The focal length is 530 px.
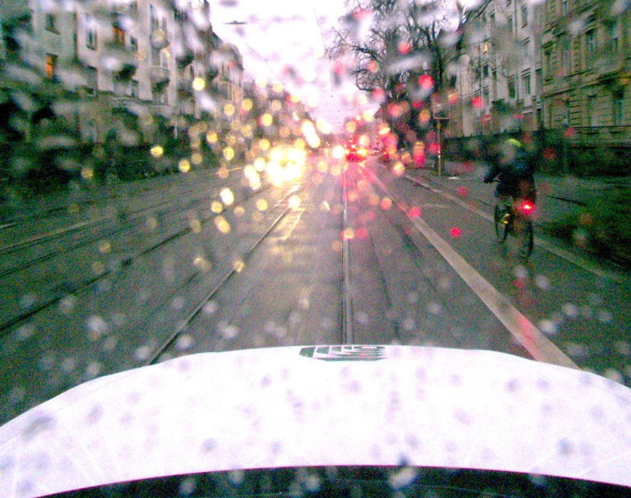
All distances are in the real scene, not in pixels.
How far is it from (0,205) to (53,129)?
12769 mm

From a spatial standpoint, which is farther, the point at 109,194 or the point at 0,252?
the point at 109,194

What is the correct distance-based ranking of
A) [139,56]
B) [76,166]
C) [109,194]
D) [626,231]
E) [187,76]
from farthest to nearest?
[187,76], [139,56], [76,166], [109,194], [626,231]

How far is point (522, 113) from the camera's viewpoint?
4158 centimetres

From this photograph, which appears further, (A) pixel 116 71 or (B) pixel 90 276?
(A) pixel 116 71

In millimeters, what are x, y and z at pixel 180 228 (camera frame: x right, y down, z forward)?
(-2692, -449, 10662)

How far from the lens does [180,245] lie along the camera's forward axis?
28.5 ft

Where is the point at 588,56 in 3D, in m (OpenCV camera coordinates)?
(16.51, -11.37, 29.60)

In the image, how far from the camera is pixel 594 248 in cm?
785

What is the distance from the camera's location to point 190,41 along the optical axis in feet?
187

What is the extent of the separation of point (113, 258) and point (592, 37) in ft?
104

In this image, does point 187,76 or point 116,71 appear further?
point 187,76

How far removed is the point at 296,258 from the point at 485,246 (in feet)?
9.12

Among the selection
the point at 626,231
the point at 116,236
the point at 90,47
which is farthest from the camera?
the point at 90,47

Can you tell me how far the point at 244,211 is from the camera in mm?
12892

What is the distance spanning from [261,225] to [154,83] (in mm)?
38998

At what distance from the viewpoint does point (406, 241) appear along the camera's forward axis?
8.46 meters

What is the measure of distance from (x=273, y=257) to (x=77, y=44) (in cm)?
3157

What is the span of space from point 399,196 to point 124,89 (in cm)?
3136

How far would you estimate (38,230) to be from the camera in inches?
459

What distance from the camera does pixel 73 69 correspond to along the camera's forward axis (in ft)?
107

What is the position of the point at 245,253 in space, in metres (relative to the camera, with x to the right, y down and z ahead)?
(-1.04, 0.03, 8.00)

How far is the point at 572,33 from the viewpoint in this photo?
31.1 metres
